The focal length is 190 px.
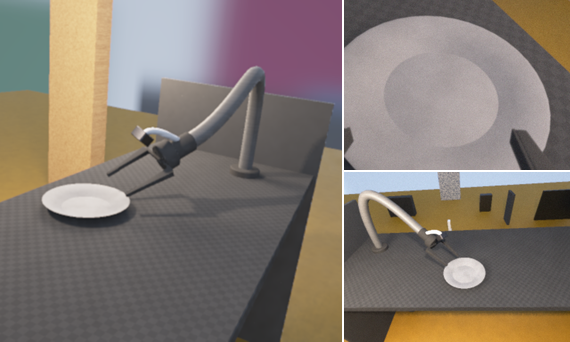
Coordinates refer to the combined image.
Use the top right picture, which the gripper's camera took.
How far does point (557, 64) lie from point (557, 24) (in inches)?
68.78

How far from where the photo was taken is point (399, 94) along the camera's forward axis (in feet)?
0.55

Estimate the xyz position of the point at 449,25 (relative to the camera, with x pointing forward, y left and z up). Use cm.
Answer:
(22.2, 0.8, 6.6)

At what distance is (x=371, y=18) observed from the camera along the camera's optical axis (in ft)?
0.76

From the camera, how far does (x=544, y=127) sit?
6.22 inches

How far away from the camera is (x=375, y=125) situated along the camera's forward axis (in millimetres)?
141

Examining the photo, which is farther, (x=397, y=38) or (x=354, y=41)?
(x=397, y=38)

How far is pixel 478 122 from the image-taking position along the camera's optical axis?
16.7 centimetres

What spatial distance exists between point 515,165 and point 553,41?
1.65 m

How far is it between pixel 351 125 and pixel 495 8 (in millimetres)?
257

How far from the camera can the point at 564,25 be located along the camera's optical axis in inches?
68.84

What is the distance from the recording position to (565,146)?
0.17 meters

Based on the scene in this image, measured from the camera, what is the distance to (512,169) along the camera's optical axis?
0.13 metres

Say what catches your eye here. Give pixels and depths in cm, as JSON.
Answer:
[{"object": "plate", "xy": [435, 108], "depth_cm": 16.7}]

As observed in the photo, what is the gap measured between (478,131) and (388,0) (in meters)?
0.21

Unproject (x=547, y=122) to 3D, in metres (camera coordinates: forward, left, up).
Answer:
(0.161, -0.074, -0.031)
